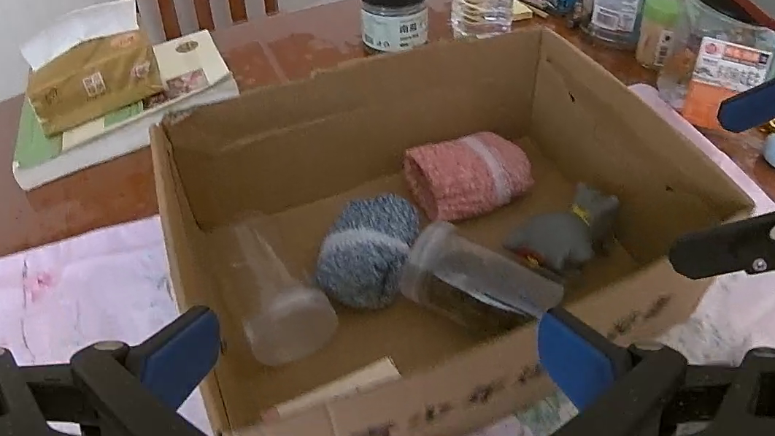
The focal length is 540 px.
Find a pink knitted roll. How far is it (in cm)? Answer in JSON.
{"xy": [470, 177], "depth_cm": 37.7}
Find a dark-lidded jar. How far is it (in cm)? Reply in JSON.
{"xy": [395, 12], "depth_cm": 52.5}
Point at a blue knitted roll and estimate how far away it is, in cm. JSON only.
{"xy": [368, 253], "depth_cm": 31.7}
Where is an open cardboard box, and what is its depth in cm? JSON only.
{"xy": [605, 104], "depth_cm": 34.4}
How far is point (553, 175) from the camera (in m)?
0.421
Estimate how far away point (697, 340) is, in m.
0.301
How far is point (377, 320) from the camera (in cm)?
33.1
